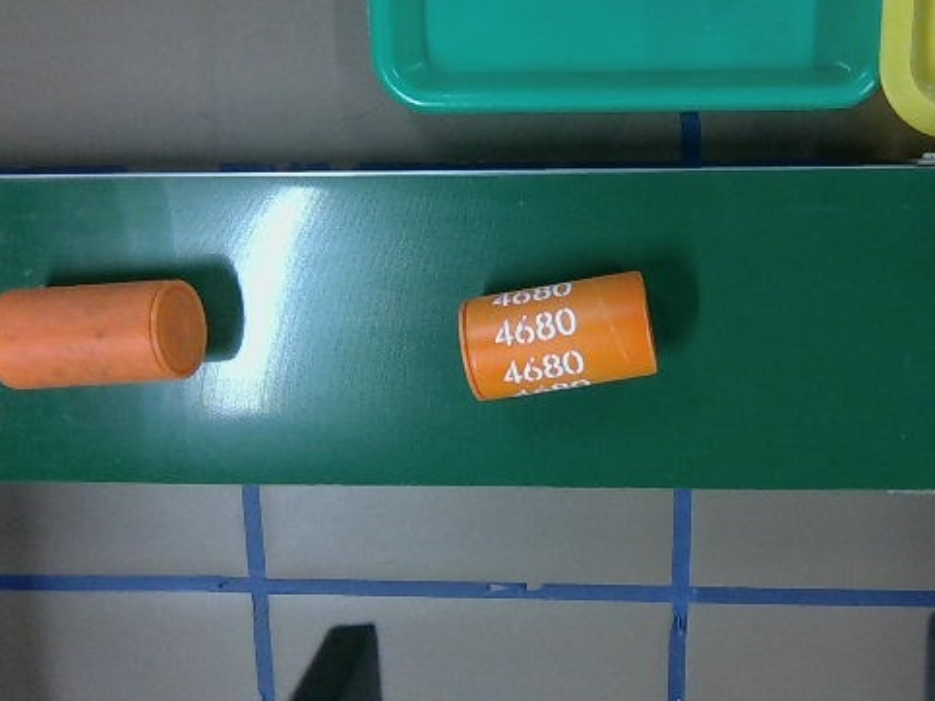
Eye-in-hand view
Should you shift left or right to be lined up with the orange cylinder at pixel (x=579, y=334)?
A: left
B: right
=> A
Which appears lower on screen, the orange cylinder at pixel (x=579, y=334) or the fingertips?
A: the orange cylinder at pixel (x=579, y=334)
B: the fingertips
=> B
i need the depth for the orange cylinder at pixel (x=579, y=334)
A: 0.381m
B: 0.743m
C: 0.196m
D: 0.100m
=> A
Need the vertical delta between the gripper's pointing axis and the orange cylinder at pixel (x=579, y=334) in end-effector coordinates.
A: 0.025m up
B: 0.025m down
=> A
